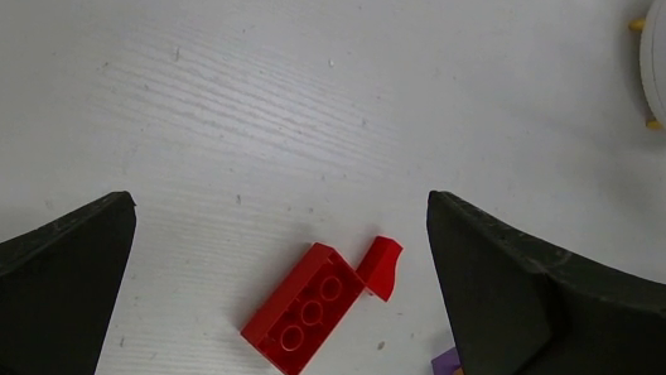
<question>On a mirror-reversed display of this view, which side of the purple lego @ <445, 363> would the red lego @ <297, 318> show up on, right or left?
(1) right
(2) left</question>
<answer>(1) right</answer>
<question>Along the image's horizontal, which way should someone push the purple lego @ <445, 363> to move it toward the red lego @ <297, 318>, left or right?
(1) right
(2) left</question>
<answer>(2) left</answer>
